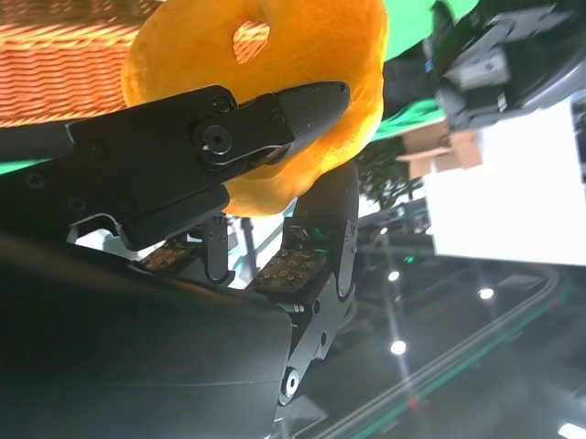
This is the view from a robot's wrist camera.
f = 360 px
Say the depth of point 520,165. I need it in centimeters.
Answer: Approximately 196 centimeters.
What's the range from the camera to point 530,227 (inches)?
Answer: 80 inches, roughly.
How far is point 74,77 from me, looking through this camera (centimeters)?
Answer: Maybe 36 centimeters.
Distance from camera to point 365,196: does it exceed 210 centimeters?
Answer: Yes
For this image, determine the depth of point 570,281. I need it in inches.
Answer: About 133 inches from the camera.
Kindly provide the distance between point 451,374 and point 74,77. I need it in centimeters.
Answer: Roughly 329 centimeters in a straight line.
